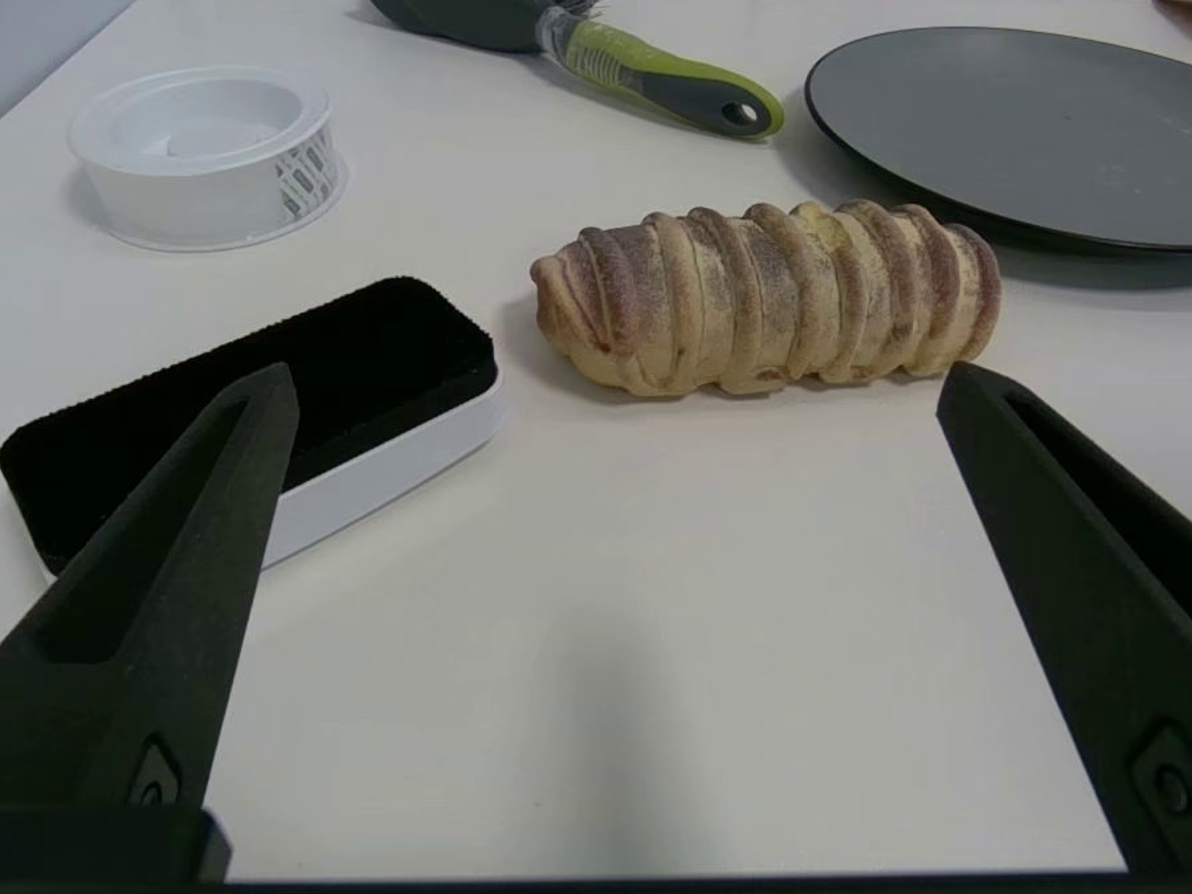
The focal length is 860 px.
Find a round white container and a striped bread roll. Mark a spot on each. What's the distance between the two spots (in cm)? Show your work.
Round white container: at (225, 187), depth ≈ 32.0 cm
Striped bread roll: at (844, 296), depth ≈ 25.6 cm
Offset in the image plane ≈ 21.7 cm
Depth offset = 32.0 - 25.6 = 6.4 cm
Straight-line distance = √(offset in the image plane² + depth offset²) = √(21.7² + 6.4²) = 22.6 cm
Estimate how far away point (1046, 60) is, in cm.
44.9
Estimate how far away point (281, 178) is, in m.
0.332
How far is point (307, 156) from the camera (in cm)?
34.0
